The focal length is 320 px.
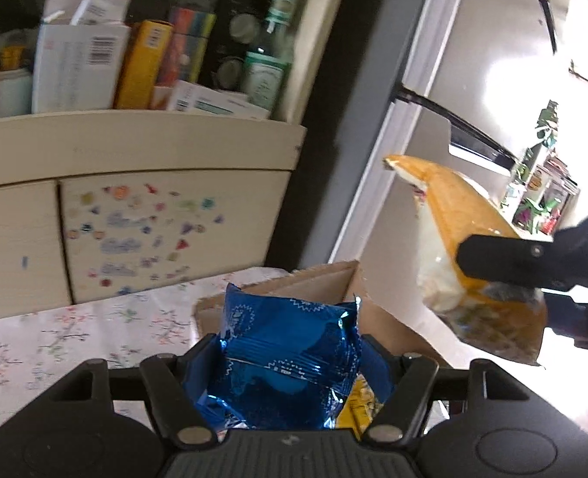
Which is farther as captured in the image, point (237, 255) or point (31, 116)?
point (237, 255)

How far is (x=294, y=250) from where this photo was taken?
0.528 m

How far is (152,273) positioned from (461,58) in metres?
0.445

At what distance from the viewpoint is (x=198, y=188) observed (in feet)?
1.081

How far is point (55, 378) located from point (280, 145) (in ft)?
1.114

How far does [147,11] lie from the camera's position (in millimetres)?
252

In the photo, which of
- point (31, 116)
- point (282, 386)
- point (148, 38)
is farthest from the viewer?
point (148, 38)

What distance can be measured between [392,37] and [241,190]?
10.86 inches

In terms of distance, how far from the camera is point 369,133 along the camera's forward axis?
39.6 centimetres

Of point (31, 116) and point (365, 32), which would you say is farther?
point (365, 32)

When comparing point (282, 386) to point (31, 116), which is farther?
point (31, 116)

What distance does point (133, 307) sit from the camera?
1.052 feet

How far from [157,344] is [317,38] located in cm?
37.4

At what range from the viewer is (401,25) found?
32.5 cm

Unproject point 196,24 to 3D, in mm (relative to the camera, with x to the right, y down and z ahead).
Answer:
(-106, -242, 290)

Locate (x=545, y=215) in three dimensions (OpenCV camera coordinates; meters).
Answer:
(2.856, -0.324, 2.856)

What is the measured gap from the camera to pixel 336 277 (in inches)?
13.24

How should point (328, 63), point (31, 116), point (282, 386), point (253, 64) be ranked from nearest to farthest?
point (282, 386) → point (31, 116) → point (253, 64) → point (328, 63)

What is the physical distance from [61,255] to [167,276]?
133mm

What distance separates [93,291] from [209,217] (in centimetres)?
15.9

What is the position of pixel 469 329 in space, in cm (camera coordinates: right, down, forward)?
(7.6, 3.8, 12.0)

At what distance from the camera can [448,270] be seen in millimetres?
122

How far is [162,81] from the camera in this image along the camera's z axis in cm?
30.1
